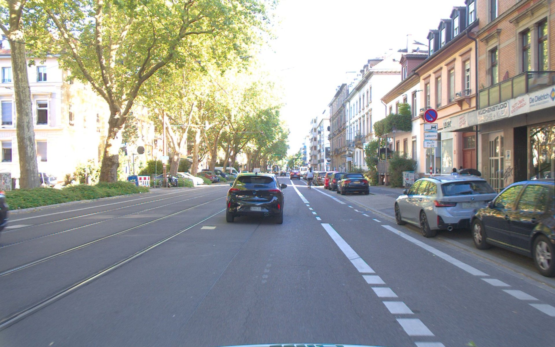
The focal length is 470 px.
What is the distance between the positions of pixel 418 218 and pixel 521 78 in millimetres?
8454

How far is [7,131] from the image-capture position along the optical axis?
4703 cm

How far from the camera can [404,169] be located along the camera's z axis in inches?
1368

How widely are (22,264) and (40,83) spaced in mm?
44725

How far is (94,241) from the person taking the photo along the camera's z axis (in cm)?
990

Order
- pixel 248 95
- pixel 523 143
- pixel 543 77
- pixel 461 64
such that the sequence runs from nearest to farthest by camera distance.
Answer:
pixel 543 77, pixel 523 143, pixel 461 64, pixel 248 95

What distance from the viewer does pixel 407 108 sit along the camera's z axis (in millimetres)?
37246

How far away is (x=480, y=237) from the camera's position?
31.6 ft

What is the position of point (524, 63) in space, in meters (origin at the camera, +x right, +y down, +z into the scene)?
(10.37, -4.36, 19.97)

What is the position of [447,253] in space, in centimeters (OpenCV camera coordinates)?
(324, 154, 912)

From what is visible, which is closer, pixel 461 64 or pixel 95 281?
pixel 95 281

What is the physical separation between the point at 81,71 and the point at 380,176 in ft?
88.9

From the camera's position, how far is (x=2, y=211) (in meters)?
9.51

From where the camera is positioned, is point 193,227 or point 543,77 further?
point 543,77

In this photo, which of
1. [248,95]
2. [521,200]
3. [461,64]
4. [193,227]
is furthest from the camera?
[248,95]

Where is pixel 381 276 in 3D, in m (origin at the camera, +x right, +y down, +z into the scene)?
(1.46, 1.49, 6.86)

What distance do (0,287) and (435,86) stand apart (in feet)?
97.2

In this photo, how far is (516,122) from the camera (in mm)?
20200

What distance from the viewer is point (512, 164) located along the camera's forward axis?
20625mm

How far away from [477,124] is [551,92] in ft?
18.4

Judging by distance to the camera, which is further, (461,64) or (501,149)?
(461,64)

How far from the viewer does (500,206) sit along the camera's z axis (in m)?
8.76

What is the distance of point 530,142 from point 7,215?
1990 cm
